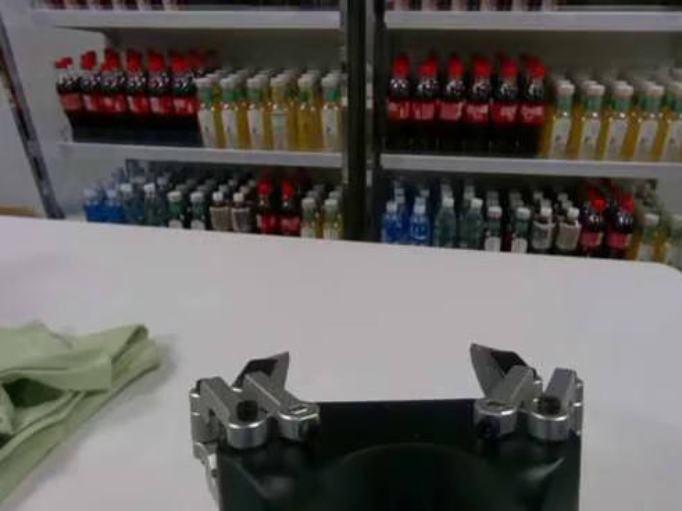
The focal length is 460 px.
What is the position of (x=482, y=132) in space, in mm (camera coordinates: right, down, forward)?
(386, -334, 1232)

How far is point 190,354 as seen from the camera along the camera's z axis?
436 mm

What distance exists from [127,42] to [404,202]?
43.28 inches

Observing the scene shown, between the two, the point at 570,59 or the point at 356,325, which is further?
the point at 570,59

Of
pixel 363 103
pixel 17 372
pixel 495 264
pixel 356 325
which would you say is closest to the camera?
pixel 17 372

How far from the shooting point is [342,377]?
0.405 m

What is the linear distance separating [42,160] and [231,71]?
629 millimetres

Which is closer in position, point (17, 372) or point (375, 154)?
point (17, 372)

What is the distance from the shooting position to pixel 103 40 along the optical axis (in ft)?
5.441

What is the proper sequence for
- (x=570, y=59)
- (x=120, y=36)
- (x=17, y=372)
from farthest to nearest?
(x=120, y=36), (x=570, y=59), (x=17, y=372)

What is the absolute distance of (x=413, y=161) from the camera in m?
1.250

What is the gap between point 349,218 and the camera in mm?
1313

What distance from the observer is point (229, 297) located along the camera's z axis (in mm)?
522

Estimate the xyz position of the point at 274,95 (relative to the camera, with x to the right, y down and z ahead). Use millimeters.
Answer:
(-183, -445, 1298)

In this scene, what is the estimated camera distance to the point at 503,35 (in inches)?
53.09

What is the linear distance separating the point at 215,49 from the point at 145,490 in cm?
152.0

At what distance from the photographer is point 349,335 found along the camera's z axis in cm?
45.7

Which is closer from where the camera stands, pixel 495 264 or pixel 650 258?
pixel 495 264

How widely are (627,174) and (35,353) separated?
129.4 cm

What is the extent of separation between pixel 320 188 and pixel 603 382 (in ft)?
3.873

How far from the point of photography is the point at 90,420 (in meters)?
0.370

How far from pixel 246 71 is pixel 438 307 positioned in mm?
1174

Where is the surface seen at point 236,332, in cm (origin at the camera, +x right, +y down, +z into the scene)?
(-10.3, 7.7, 46.4)
